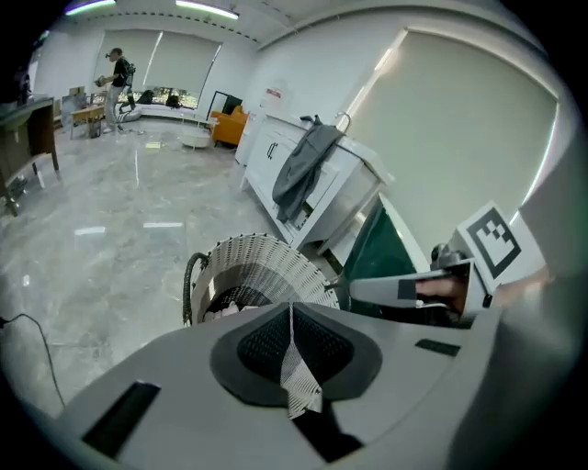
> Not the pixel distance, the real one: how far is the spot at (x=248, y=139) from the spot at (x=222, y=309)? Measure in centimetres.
About 200.3 cm.
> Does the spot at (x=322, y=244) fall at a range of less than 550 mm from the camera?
No.
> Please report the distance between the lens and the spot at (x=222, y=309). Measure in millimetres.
About 489 mm.
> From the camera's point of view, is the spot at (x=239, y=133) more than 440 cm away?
No.
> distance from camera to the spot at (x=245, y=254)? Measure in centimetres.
About 45.2 cm.
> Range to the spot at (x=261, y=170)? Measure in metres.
About 1.036 m.
